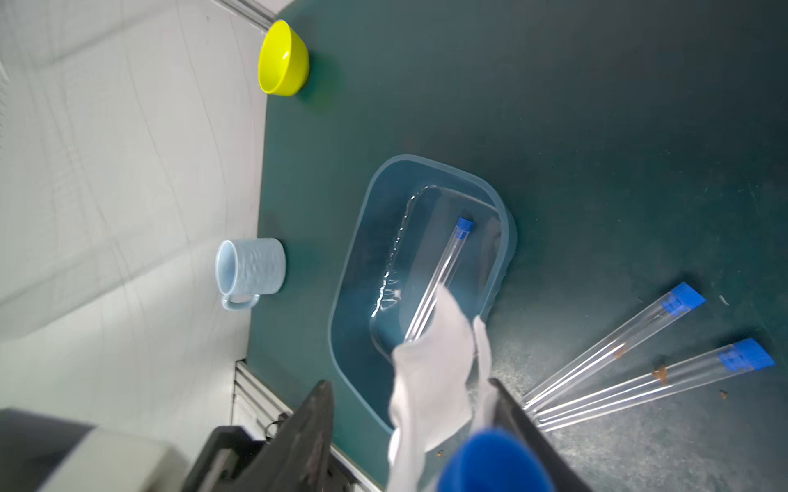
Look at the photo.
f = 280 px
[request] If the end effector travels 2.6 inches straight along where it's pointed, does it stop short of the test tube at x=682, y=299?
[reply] Yes
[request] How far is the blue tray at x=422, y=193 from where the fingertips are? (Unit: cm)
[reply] Approximately 26.3 centimeters
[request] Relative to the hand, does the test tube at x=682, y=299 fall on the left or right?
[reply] Right
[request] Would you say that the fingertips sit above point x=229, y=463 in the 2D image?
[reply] Yes
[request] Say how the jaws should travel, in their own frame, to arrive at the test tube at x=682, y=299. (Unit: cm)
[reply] Right by 19.5 centimeters, down by 3.3 centimeters, forward by 9.5 centimeters
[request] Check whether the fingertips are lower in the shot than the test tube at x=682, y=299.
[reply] Yes
